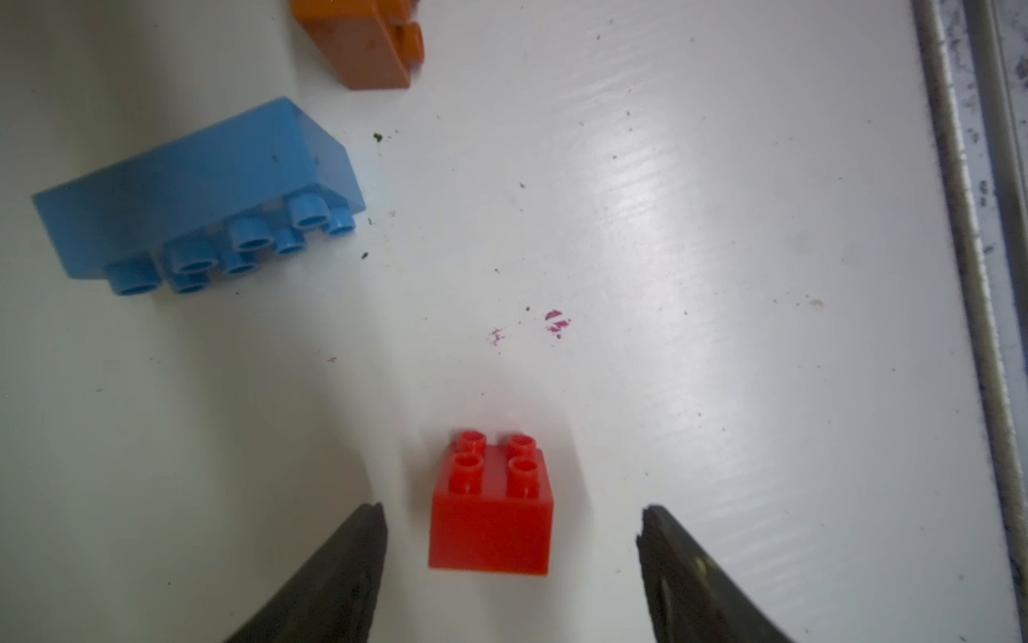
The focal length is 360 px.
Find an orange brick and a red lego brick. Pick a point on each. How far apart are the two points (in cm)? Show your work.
Orange brick: pixel (372, 43), depth ≈ 9.0 cm
Red lego brick: pixel (490, 512), depth ≈ 9.2 cm
Offset across the image ≈ 11.5 cm
Depth offset = 9.2 − 9.0 = 0.2 cm
Distance = √(offset across the image² + depth offset²) = √(11.5² + 0.2²) = 11.5 cm
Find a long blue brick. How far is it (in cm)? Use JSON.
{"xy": [195, 206], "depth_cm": 8.4}
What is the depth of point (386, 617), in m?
0.126
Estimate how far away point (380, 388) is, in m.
0.119
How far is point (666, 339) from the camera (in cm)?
12.0
